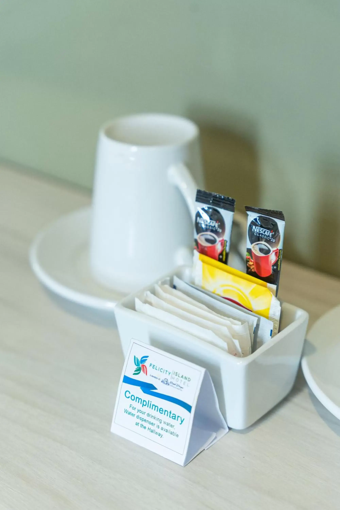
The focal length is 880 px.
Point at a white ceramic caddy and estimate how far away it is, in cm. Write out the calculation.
Pixel: (224, 368)
Opposite edges: (115, 312), (293, 382)
Apparent span = sqrt((293 - 115)^2 + (382 - 312)^2) = 191 px
Actual span: about 9.3 cm
Distance from the camera = focal length * actual span / apparent span = 880 * 9.3 / 191 = 42.8 cm
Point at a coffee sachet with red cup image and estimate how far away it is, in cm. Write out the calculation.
Pixel: (265, 244)
Opposite edges: (263, 209), (276, 295)
Apparent span = sqrt((276 - 263)^2 + (295 - 209)^2) = 87 px
Actual span: about 4.2 cm
Distance from the camera = focal length * actual span / apparent span = 880 * 4.2 / 87 = 42.5 cm
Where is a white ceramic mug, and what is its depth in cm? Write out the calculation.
Pixel: (144, 199)
Opposite edges: (127, 291), (157, 113)
Apparent span = sqrt((157 - 127)^2 + (291 - 113)^2) = 181 px
Actual span: about 10.6 cm
Distance from the camera = focal length * actual span / apparent span = 880 * 10.6 / 181 = 51.5 cm
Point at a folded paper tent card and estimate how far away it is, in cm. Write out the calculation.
Pixel: (166, 404)
Opposite edges: (126, 356), (205, 448)
Apparent span = sqrt((205 - 126)^2 + (448 - 356)^2) = 121 px
Actual span: about 5.8 cm
Distance from the camera = focal length * actual span / apparent span = 880 * 5.8 / 121 = 42.2 cm
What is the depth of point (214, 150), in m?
0.608
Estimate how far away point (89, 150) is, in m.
0.702
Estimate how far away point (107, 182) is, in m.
0.514
